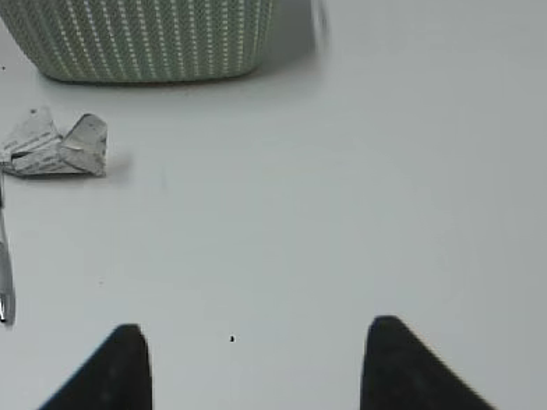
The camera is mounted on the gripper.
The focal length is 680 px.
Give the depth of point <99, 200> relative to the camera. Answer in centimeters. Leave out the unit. 43.5
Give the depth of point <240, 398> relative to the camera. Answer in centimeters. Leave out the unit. 34.7
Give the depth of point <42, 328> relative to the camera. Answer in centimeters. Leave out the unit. 37.5
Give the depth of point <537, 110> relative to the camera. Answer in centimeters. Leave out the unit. 48.0
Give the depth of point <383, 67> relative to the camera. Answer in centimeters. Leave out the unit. 51.4
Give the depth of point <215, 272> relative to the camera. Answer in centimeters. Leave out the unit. 39.7
